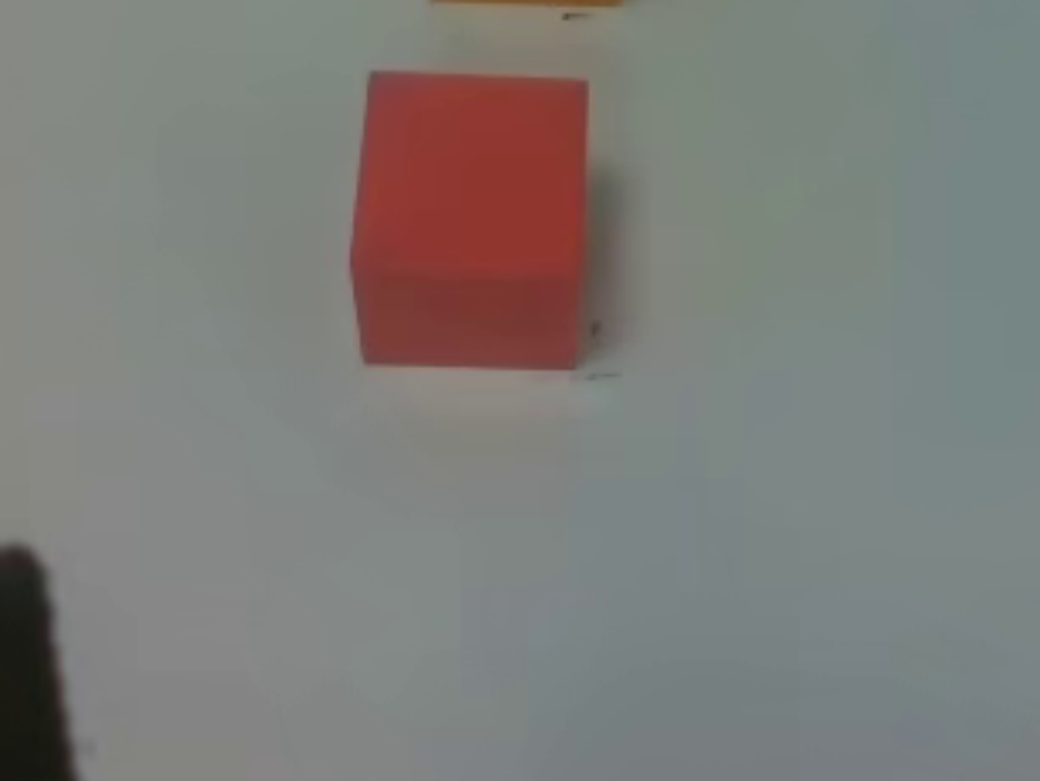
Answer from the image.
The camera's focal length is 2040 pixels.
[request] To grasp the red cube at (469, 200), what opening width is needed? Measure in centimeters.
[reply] approx. 4.1 cm
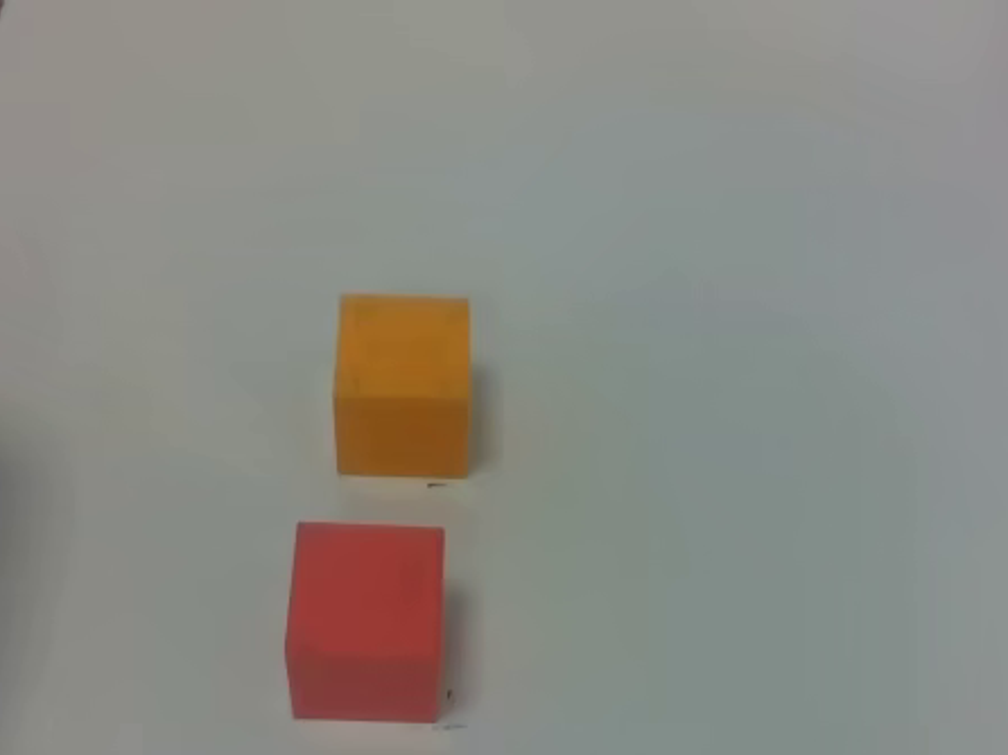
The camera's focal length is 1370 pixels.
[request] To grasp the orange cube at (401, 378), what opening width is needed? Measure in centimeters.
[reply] approx. 4.0 cm
